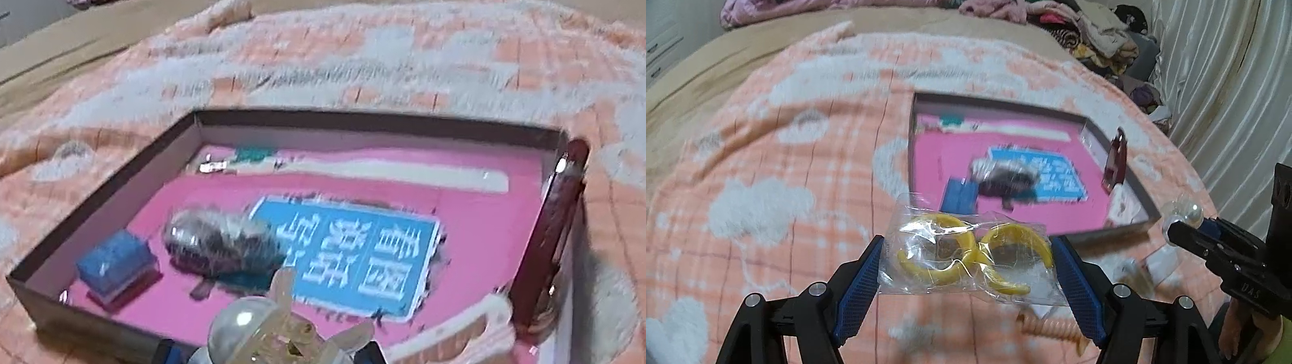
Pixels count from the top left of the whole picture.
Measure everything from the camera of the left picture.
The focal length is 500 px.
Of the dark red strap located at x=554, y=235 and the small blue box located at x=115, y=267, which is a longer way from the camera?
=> small blue box
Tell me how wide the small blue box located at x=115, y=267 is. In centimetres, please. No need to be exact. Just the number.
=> 4
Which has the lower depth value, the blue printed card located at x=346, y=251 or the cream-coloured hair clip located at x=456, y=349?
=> cream-coloured hair clip
